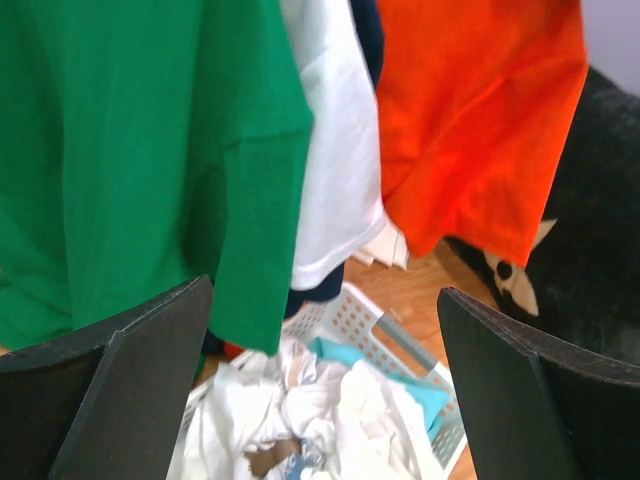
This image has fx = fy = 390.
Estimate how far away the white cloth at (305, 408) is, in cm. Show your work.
Real span ≈ 20.2 cm
Endpoints: (196, 408), (421, 408)
Apparent span = 421 − 196 = 225 px
Depth = focal length × real span ÷ apparent span = 390 × 20.2 ÷ 225 = 35.0 cm
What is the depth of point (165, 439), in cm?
11.0
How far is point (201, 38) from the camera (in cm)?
18.6
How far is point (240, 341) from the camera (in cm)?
29.0
